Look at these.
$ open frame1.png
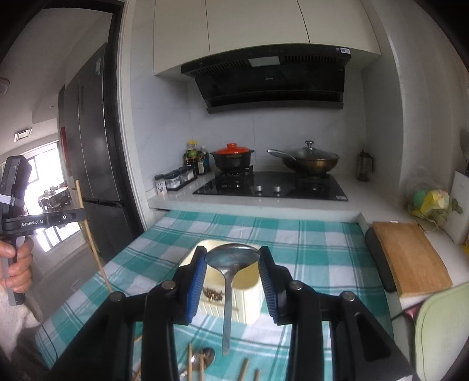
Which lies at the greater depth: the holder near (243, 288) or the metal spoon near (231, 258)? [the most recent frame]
The holder.
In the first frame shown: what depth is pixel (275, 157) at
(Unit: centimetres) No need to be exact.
118 cm.
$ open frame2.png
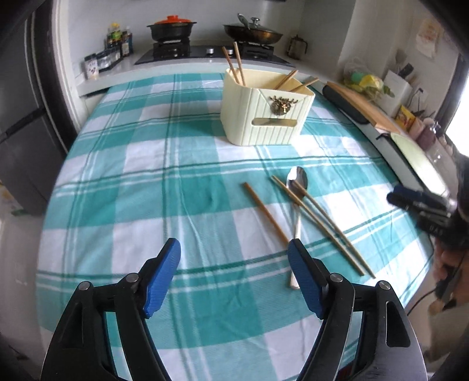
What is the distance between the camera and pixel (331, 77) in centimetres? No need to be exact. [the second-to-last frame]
70 cm.
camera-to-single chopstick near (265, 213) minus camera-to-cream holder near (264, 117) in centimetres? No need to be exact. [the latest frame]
-4 cm.
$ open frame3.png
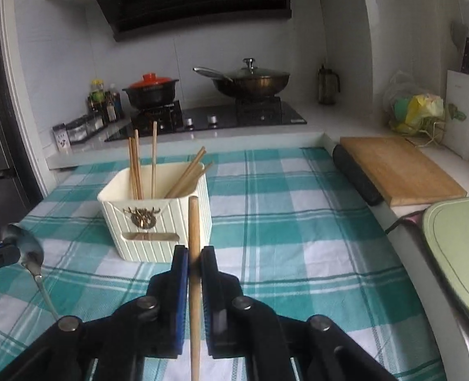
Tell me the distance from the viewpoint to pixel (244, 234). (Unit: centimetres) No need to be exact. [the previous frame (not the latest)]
24 cm.
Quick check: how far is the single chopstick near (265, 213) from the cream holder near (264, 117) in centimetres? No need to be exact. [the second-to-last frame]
17 cm.
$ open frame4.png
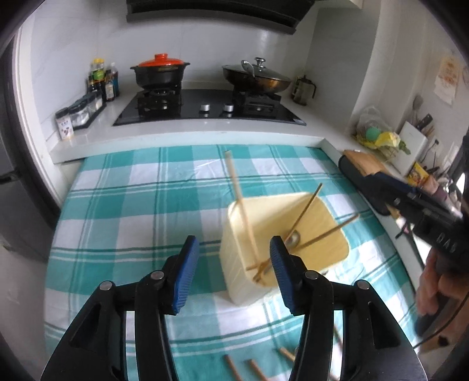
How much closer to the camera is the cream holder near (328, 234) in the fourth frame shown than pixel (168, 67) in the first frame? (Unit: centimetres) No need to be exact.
53 cm.
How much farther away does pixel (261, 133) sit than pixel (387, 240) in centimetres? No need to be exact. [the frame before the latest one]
38 cm.
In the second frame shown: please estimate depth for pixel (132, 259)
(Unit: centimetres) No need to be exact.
20 cm.
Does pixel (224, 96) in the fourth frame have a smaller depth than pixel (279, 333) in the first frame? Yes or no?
No.
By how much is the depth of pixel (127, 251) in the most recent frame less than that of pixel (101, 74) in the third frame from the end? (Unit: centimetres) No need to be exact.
20 cm.
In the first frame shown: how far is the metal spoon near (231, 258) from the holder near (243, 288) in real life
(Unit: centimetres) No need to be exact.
22 cm.
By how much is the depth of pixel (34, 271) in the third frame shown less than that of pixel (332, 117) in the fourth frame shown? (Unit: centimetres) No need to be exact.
63 cm.
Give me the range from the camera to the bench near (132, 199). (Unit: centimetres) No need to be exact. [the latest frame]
37 cm.
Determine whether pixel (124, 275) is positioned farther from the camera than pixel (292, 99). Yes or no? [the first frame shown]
No.
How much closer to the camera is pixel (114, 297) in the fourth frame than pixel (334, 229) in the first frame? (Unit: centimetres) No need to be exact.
52 cm.
